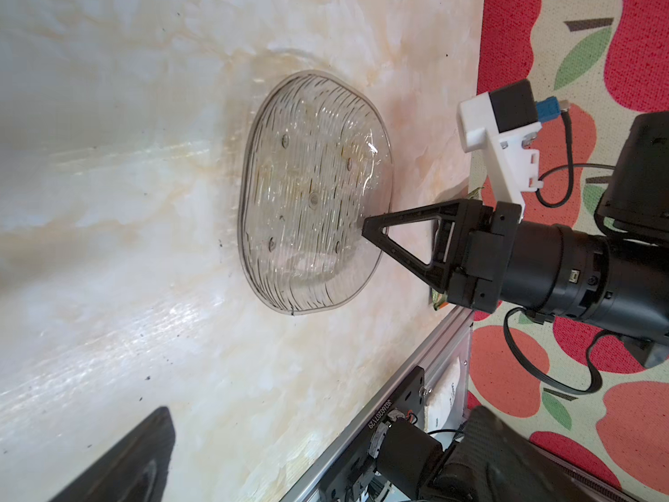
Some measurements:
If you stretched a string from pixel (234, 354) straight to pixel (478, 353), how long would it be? Roughly 21.8in.
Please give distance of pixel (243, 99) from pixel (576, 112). Roughly 17.2in.
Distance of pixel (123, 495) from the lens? Roughly 2.7in.
